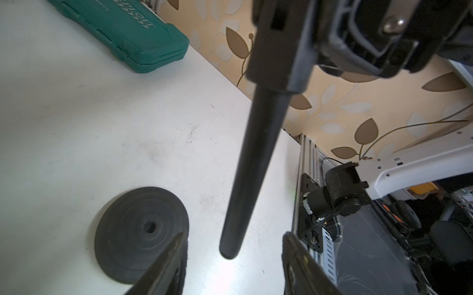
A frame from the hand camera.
**Question:** Is the green tool case at (122, 31) on the left or right of the gripper as seen in the photo?
**Answer:** left

**Question:** would 20 cm of forward travel leave the gripper short of the green tool case at (122, 31)
**Answer:** yes

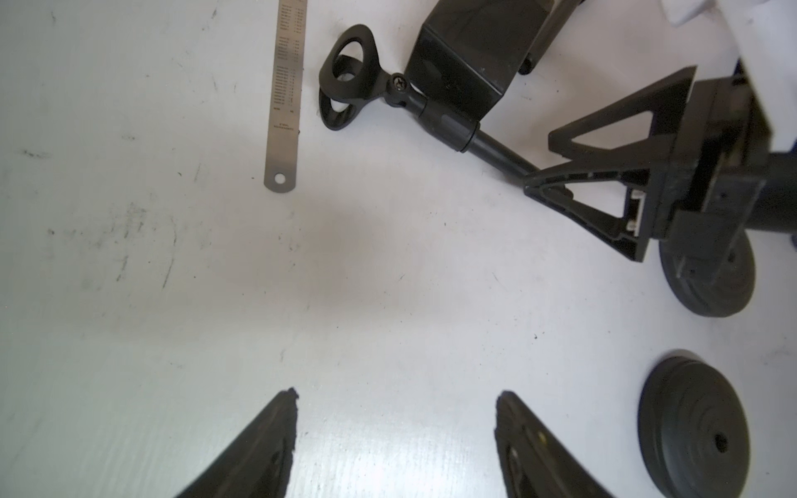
**Question:** Is the microphone clip at (483, 145) on the left or right of the gripper as seen in the photo?
**Answer:** right

**Question:** would 40 cm of forward travel leave the gripper short of the microphone clip at (483, 145)
**Answer:** no

